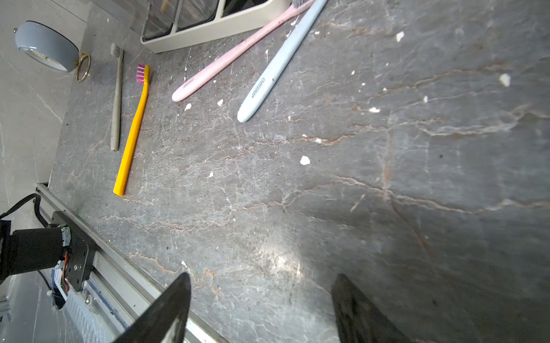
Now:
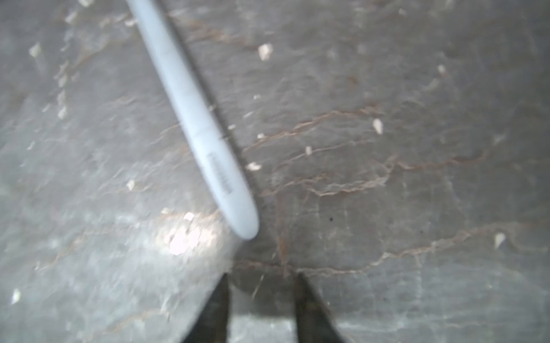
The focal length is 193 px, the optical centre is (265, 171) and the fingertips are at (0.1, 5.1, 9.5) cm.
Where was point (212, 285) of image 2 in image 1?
[322, 193]
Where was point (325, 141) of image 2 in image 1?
[444, 92]
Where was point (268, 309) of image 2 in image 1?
[362, 225]
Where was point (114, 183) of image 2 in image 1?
[281, 116]
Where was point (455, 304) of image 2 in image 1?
out of view
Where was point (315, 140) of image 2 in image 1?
[434, 91]
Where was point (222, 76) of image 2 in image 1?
[365, 54]
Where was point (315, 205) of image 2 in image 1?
[425, 142]
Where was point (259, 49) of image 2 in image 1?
[396, 35]
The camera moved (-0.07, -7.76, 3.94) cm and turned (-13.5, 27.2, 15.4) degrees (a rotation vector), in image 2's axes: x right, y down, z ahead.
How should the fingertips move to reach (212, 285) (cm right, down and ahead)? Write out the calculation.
In image 1: (322, 193)
Lens distortion: small
Corrected for the turn = (322, 193) rotated by (13.5, -27.2, -15.4) degrees = (227, 144)
Parallax in y = 144 - 285 = -141 px
Pixels from centre = 144 - 171 = -27 px
Depth = (focal length * move down - pixels from centre * move ahead) / parallax = (193 * (-7.76) - (-27) * 3.94) / (-141) = (-1497.68 - (-106.38)) / (-141) = -1391.3 / (-141) = 9.9 cm
Right of the camera ≈ -2.7 cm
Down from the camera ≈ 5.4 cm
Offset = (right, down, depth) - fingertips = (-2.7, 5.4, 9.9) - (0.1, 5.1, 9.5) = (-2.8, 0.3, 0.4) cm
Between the fingers? maybe
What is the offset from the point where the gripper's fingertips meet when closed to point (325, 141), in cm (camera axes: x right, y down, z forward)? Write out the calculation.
In image 1: (444, 92)
Lens distortion: small
Corrected for the turn = (444, 92) rotated by (13.5, -27.2, -15.4) degrees = (305, 30)
Parallax in y = 30 - 141 = -111 px
Pixels from centre = 30 - 171 = -141 px
Depth = (focal length * move down - pixels from centre * move ahead) / parallax = (193 * (-7.76) - (-141) * 3.94) / (-111) = (-1497.68 - (-555.54)) / (-111) = -942.14 / (-111) = 8.5 cm
Right of the camera = (x - centre x) * depth / focal length = (325 - 265) * 8.5 / 193 = 2.6 cm
Down from the camera = (y - centre y) * depth / focal length = (141 - 171) * 8.5 / 193 = -1.3 cm
Offset = (right, down, depth) - fingertips = (2.6, -1.3, 8.5) - (0.1, 5.1, 9.5) = (2.5, -6.4, -1.0) cm
Between the fingers? no
